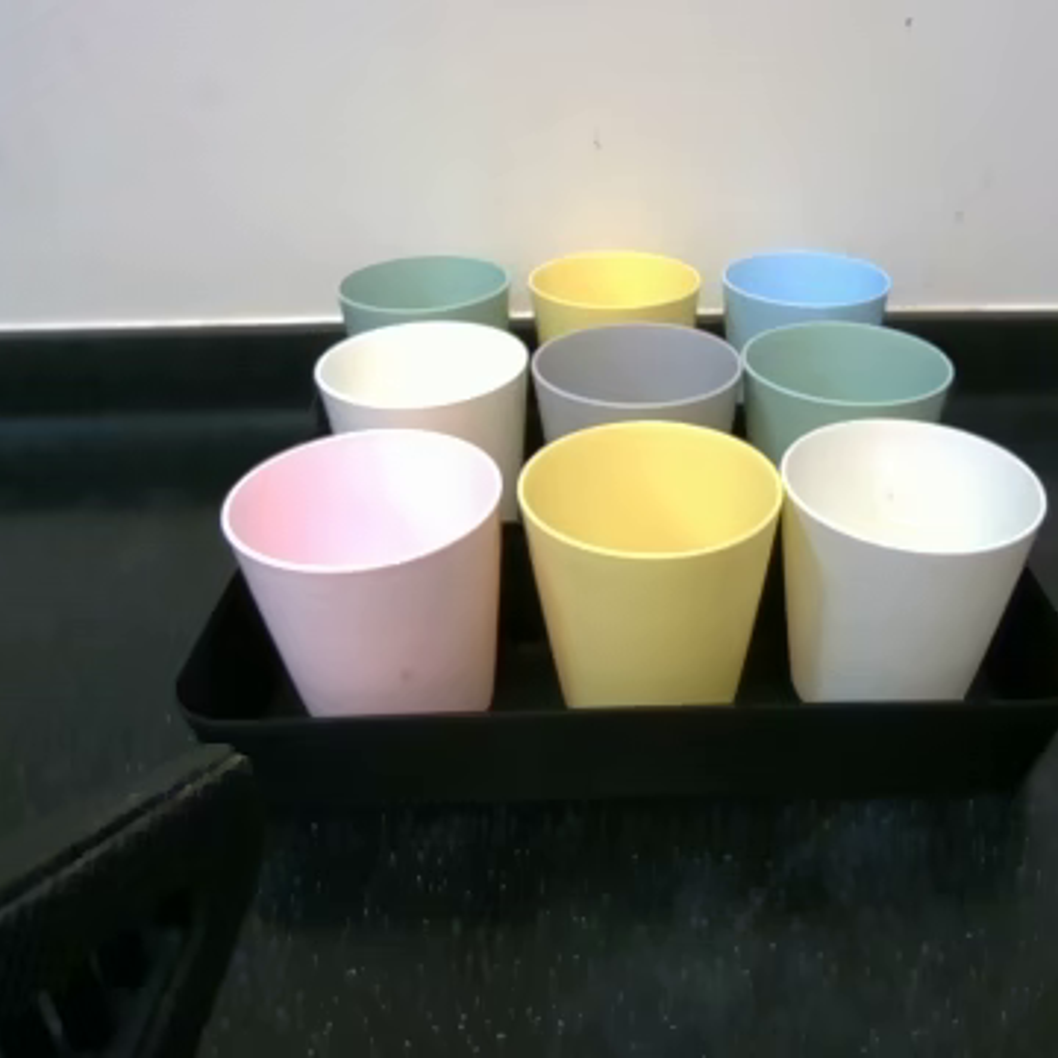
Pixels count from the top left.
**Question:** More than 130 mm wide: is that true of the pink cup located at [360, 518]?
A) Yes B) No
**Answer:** B

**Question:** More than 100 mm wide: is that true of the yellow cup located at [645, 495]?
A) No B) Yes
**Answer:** A

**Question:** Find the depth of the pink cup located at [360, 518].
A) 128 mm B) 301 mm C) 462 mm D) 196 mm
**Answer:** B

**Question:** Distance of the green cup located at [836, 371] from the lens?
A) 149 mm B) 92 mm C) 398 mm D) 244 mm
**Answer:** C

